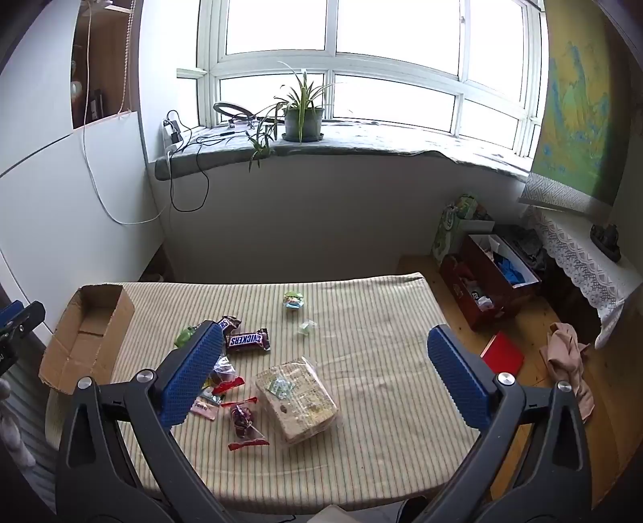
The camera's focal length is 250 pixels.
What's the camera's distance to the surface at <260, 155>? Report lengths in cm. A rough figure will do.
69
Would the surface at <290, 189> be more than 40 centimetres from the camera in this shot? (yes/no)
Yes
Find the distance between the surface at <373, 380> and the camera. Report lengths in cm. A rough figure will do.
34
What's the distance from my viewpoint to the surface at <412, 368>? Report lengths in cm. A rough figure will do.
35
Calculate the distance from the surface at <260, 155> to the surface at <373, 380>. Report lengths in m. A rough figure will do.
0.66
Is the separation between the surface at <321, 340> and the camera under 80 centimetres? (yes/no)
Yes
